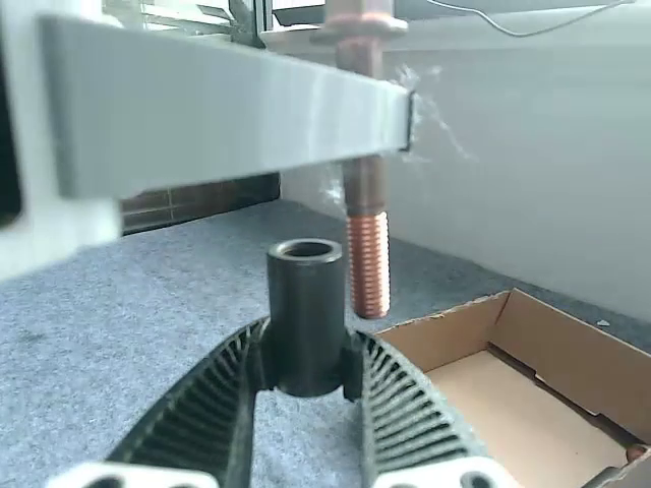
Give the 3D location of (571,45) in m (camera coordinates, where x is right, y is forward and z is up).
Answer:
(0.211, 0.414, 0.180)

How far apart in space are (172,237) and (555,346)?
512 millimetres

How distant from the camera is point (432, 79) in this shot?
53.8cm

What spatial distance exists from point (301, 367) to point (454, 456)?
0.044 meters

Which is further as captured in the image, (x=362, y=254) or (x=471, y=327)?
(x=471, y=327)

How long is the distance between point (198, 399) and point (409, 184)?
53.5 centimetres

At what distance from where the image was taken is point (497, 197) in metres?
0.515

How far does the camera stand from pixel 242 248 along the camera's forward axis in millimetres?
612

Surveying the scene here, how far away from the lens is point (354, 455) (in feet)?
0.947

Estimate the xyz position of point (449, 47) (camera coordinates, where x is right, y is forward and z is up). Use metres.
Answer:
(0.122, 0.503, 0.216)

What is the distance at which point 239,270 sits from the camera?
54.6cm

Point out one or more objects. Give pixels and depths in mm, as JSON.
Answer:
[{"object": "sleeve", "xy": [304, 311], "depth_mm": 108}]

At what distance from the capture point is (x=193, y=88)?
0.057 metres

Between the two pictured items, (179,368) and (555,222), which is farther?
(555,222)

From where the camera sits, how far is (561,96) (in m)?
0.441

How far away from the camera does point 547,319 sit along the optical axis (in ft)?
1.128

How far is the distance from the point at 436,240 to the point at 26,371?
0.451 metres

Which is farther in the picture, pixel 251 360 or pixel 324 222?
pixel 324 222
